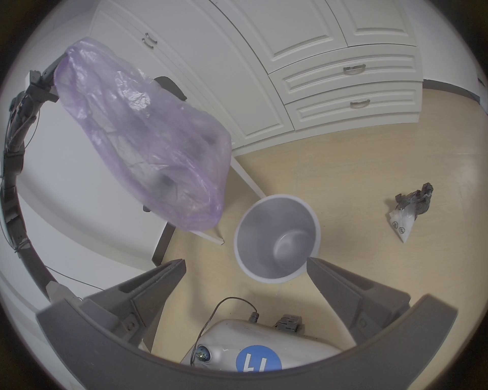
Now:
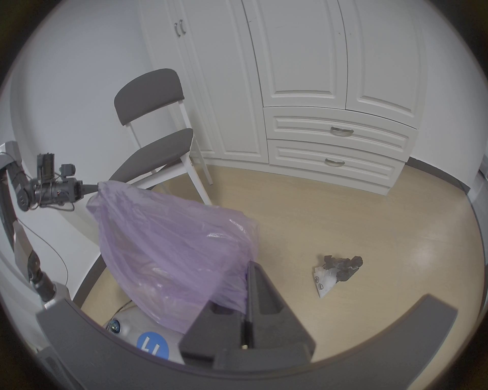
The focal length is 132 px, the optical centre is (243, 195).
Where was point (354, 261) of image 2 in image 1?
[425, 189]
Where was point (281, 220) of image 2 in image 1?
[333, 179]
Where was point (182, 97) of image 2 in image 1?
[185, 98]
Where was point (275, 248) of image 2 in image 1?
[340, 209]
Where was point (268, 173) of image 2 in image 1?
[297, 140]
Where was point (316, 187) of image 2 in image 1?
[352, 135]
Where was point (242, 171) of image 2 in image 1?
[270, 149]
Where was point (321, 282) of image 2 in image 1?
[401, 225]
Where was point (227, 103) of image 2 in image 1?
[229, 86]
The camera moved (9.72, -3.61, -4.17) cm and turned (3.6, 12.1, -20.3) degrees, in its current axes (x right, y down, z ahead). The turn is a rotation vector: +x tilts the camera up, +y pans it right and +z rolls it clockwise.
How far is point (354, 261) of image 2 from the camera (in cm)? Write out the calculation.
In image 1: (425, 189)
Lens distortion: too large to triangulate
Depth by eye ≈ 30.1 cm
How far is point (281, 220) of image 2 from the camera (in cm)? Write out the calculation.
In image 1: (333, 179)
Lens distortion: too large to triangulate
Depth by eye ≈ 64.2 cm
